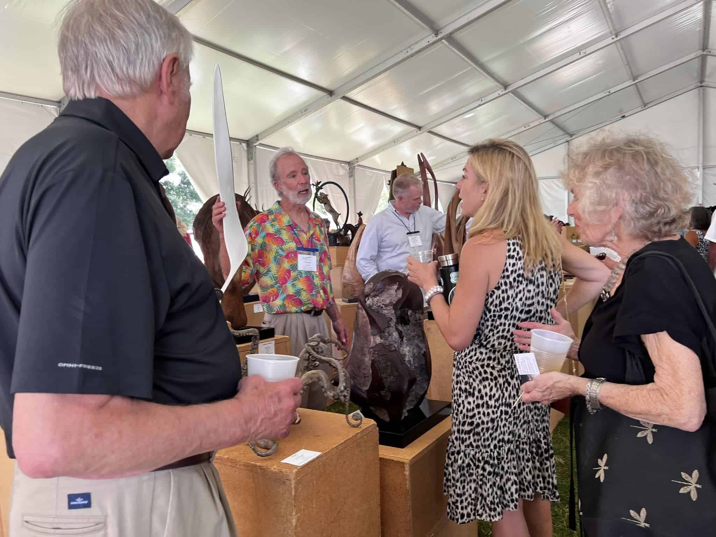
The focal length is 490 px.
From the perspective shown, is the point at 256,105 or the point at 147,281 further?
the point at 256,105

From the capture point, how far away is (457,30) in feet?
20.2

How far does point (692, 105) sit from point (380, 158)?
8490 millimetres

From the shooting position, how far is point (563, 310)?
194cm

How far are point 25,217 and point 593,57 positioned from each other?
33.9ft

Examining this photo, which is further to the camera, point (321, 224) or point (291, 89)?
point (291, 89)

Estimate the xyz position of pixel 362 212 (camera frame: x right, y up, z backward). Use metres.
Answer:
(0.10, 1.25, -10.83)

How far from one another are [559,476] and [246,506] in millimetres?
2120

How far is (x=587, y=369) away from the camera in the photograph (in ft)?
3.98

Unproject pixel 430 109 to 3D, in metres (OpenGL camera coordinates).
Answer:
(1.29, 2.82, -8.71)

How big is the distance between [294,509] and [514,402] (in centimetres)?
78

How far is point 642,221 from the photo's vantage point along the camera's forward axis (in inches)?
44.0

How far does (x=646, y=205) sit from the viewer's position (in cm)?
111

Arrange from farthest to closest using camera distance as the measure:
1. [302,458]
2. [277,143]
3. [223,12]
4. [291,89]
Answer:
[277,143] > [291,89] > [223,12] > [302,458]

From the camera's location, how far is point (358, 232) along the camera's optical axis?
411 cm

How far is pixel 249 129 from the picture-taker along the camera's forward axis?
7246 mm

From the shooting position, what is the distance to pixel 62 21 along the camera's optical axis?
2.72 feet

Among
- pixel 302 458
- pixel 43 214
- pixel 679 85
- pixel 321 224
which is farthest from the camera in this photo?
pixel 679 85

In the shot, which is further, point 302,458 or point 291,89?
point 291,89

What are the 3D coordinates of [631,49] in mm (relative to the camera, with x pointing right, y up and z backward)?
(5218, 4179, -9336)

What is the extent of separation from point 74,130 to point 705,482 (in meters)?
1.29

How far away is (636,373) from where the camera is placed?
3.60ft

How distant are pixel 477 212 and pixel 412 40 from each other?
208 inches
